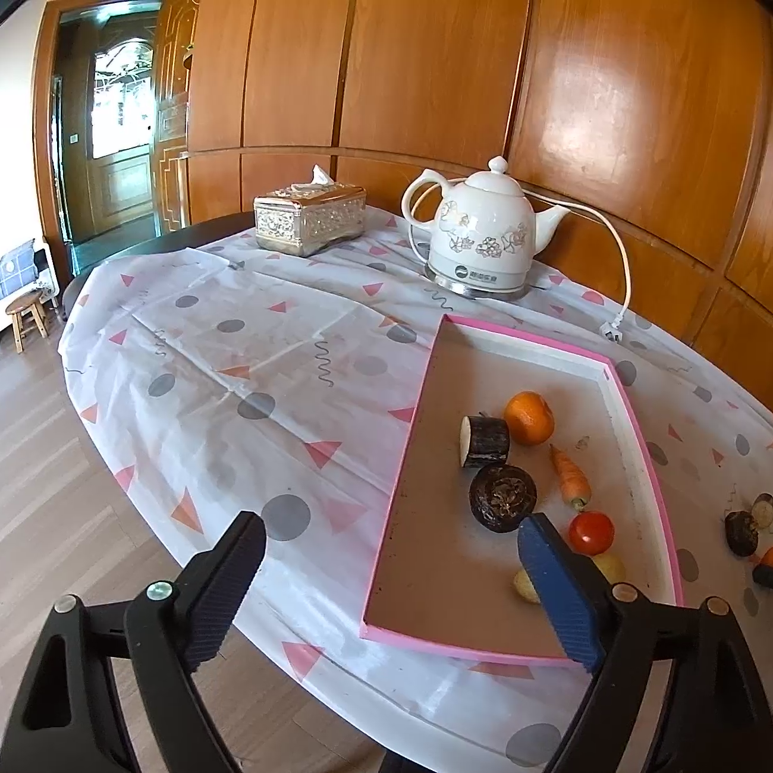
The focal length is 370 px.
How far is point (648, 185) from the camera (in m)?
0.358
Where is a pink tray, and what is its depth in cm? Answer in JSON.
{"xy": [519, 339], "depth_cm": 35.2}
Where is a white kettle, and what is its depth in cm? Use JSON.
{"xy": [483, 238], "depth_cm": 41.7}
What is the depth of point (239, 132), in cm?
74.1
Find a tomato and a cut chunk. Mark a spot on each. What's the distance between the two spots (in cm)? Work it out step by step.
Tomato: at (590, 533), depth ≈ 19.2 cm
Cut chunk: at (484, 440), depth ≈ 22.5 cm
Offset across the image ≈ 8.5 cm
Depth offset = 22.5 − 19.2 = 3.3 cm
Total distance = √(offset across the image² + depth offset²) = √(8.5² + 3.3²) = 9.1 cm
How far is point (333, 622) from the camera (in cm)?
17.5
